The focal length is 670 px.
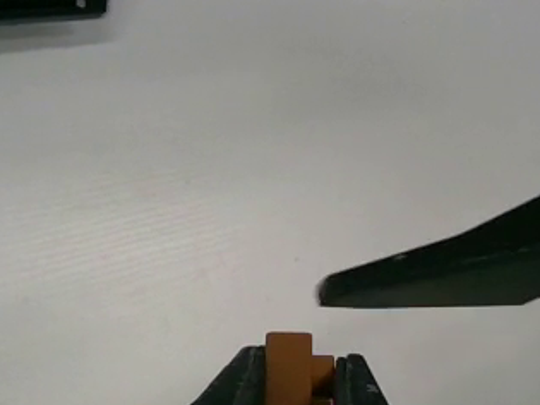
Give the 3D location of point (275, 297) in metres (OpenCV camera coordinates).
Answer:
(0.004, 0.062, 0.433)

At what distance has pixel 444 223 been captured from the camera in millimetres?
530

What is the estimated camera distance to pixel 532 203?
0.499 feet

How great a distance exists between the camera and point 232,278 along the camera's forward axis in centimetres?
41.8

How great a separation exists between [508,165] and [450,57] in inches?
4.25

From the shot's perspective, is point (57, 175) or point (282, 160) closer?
point (57, 175)

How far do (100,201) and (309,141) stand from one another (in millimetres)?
155

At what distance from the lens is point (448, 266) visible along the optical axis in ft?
0.51

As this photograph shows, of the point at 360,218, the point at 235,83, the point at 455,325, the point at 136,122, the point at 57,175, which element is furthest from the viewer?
the point at 455,325

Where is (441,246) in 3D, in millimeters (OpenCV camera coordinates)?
(41, 11, 159)

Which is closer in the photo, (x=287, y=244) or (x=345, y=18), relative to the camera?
(x=287, y=244)

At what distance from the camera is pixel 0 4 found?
0.34 meters

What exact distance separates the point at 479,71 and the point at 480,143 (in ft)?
0.21

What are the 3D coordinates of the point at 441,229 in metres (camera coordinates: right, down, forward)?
(0.137, 0.021, 0.527)

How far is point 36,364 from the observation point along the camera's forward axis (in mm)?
348

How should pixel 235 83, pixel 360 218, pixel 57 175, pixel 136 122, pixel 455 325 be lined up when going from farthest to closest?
pixel 455 325 → pixel 360 218 → pixel 235 83 → pixel 136 122 → pixel 57 175

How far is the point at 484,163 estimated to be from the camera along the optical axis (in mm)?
568

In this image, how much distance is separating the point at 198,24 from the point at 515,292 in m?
0.31

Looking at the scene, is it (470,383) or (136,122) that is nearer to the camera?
(136,122)

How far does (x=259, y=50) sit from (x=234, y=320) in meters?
0.18

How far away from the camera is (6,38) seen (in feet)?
1.22

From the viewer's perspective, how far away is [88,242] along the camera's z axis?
374 mm

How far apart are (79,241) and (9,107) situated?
0.08 meters
